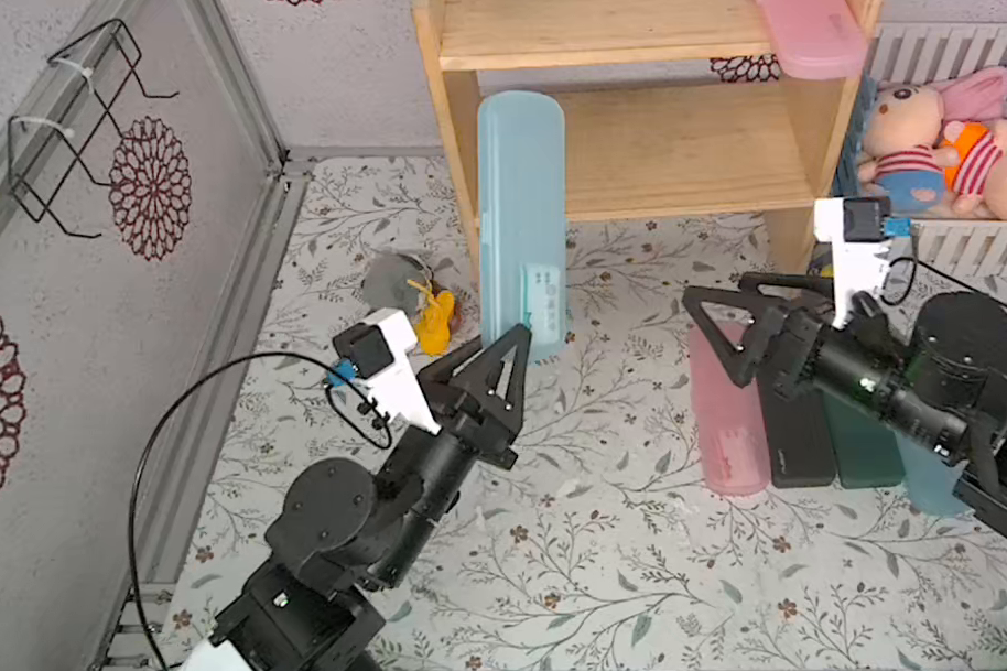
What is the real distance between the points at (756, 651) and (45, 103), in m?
0.858
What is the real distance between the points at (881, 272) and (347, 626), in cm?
42.9
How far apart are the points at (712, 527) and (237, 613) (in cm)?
49.5
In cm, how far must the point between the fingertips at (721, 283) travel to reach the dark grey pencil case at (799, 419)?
37.2
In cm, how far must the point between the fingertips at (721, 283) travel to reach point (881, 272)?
12.6
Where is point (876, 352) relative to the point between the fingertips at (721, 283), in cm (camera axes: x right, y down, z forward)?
9.5, 4.0, -8.5
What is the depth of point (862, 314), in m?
0.591
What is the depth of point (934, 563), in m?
0.858
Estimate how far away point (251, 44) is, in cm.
113.3
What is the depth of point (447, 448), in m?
0.593
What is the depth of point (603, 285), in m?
1.084
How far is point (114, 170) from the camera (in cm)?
90.6
